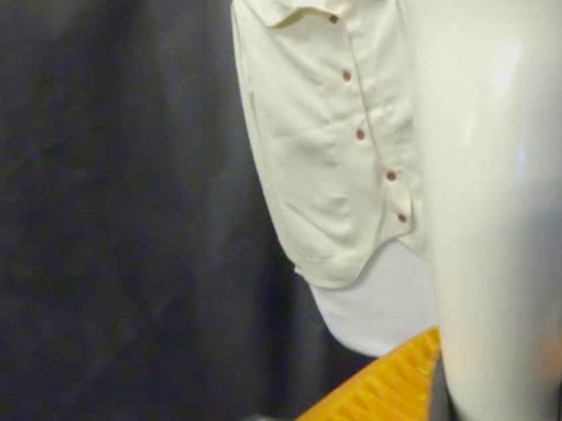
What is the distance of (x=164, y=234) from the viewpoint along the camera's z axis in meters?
0.860

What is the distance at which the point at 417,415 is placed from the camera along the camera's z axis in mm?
95

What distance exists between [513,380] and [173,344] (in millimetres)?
879

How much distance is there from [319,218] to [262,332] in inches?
14.92

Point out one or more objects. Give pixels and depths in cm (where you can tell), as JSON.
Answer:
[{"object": "cream garment steamer", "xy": [513, 98]}, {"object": "cream button-up shirt", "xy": [327, 125], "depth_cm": 66.4}]

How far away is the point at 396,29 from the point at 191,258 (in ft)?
2.031

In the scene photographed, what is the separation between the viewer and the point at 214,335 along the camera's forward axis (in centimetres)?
90.1

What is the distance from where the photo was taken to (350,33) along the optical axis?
593 millimetres

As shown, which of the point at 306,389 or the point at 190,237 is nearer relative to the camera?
the point at 190,237

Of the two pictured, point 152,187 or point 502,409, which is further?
point 152,187

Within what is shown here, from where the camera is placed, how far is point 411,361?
0.398ft

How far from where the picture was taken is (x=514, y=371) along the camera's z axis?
88 mm

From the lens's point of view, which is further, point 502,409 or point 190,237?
point 190,237

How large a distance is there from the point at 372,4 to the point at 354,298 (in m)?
0.547

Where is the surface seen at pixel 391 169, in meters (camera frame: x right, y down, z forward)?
(0.165, -0.071, 0.635)

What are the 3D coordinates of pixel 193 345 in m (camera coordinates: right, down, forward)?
(-0.218, 0.316, 0.884)

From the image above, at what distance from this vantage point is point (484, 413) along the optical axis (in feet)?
0.311

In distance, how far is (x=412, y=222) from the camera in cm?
64.6
